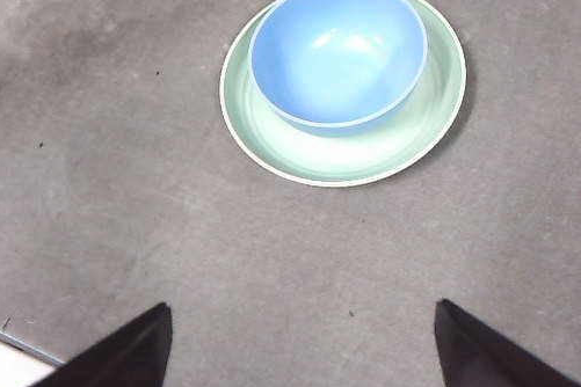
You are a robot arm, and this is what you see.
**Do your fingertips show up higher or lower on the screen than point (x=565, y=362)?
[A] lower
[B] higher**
B

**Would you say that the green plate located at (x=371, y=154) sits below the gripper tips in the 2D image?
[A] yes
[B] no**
B

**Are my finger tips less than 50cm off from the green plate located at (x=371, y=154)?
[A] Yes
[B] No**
A

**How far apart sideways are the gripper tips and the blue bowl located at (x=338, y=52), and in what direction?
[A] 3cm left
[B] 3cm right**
B

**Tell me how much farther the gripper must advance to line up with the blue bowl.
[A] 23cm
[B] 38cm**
B

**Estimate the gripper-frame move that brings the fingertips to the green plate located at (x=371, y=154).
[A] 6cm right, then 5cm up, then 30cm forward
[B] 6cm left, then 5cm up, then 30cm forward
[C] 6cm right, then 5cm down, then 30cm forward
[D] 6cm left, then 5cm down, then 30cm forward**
C

